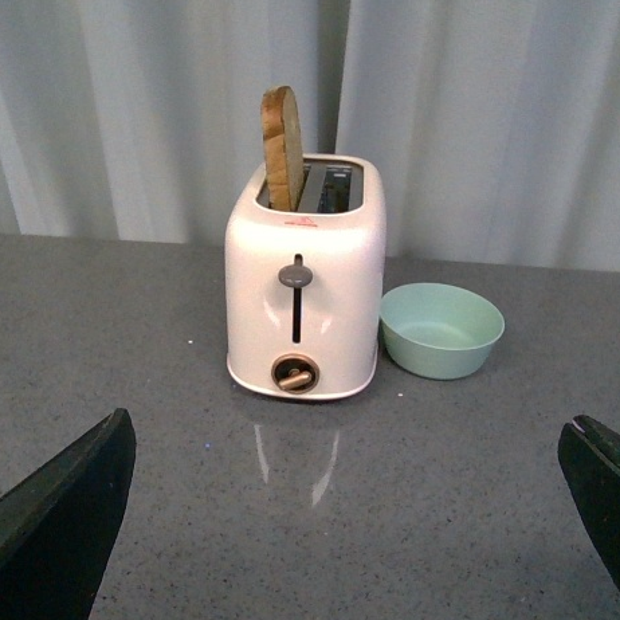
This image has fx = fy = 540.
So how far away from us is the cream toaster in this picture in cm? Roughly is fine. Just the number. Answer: 37
